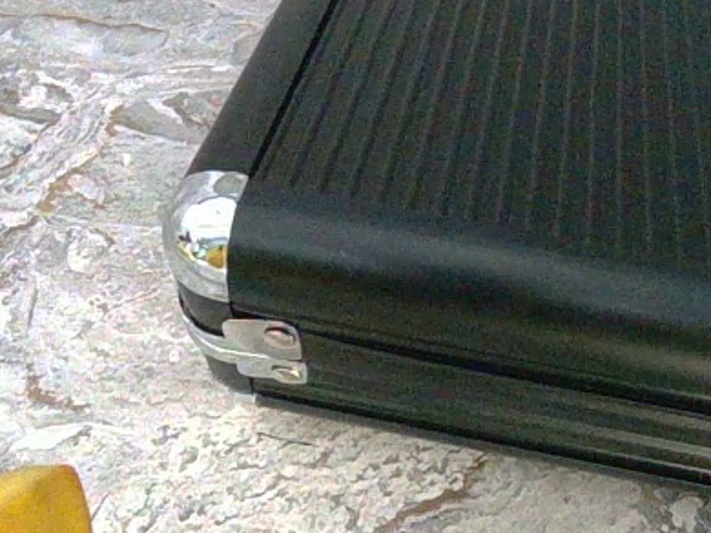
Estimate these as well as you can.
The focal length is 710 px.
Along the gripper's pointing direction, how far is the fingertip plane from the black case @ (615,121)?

6.2 centimeters

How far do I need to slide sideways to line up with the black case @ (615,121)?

Right by 3.5 centimeters

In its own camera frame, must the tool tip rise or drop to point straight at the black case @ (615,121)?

Up

